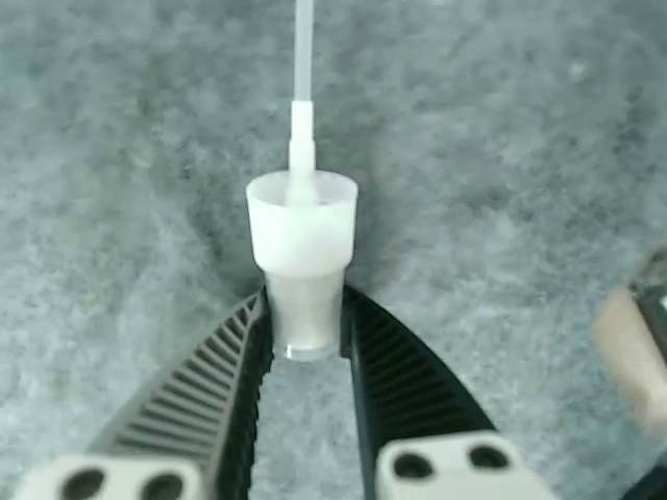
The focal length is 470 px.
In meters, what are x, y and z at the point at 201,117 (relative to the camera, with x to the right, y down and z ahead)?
(-0.032, -0.033, 0.114)

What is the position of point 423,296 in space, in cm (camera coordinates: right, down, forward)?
(2.5, 1.2, 13.2)

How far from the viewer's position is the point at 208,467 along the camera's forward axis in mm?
79

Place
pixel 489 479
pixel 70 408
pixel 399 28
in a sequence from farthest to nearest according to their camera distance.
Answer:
pixel 70 408 → pixel 399 28 → pixel 489 479

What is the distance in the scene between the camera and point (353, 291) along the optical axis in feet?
0.426

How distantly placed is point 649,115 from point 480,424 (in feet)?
0.269

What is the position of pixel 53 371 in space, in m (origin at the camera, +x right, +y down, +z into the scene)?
(-0.086, 0.036, 0.146)

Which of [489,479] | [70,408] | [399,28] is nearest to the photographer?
[489,479]

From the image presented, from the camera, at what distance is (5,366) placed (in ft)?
0.478

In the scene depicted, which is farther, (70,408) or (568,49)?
(70,408)

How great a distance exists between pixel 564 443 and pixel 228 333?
113mm

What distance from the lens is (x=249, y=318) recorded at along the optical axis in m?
0.115

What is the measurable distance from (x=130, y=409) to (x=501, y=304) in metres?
0.096

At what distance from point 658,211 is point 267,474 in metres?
0.139

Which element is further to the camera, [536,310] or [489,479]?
[536,310]

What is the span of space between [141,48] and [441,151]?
74 mm

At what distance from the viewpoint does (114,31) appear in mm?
106

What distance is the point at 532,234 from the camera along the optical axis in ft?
0.402

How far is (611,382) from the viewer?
5.54 inches

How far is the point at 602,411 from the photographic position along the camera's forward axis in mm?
145

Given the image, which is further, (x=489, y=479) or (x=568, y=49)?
(x=568, y=49)

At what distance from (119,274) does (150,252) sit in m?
0.012

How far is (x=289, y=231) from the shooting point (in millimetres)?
105
